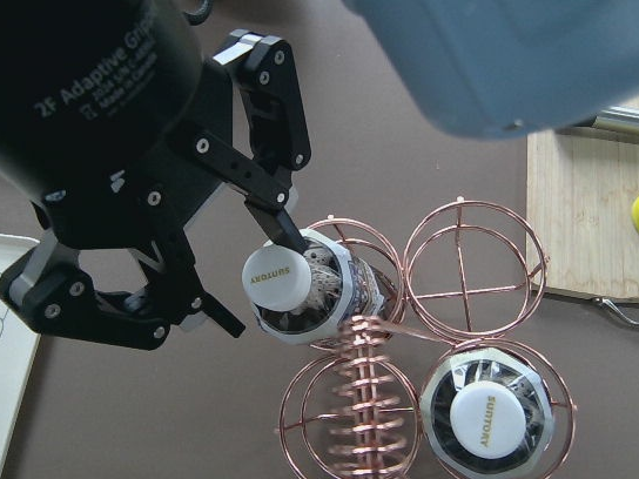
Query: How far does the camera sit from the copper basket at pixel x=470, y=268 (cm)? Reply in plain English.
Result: Estimated at 50.1 centimeters.
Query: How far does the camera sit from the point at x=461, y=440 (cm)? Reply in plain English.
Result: Estimated at 31.1 centimeters.
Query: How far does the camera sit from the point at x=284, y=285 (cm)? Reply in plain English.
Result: Estimated at 29.2 centimeters.
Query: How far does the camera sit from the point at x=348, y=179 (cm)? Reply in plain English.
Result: Estimated at 52.7 centimeters.
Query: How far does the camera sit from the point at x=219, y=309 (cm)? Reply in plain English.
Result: Estimated at 23.6 centimeters.
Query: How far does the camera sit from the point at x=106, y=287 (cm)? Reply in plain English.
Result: Estimated at 47.7 centimeters.
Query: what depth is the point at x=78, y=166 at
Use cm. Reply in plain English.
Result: About 15.2 centimeters from the camera.
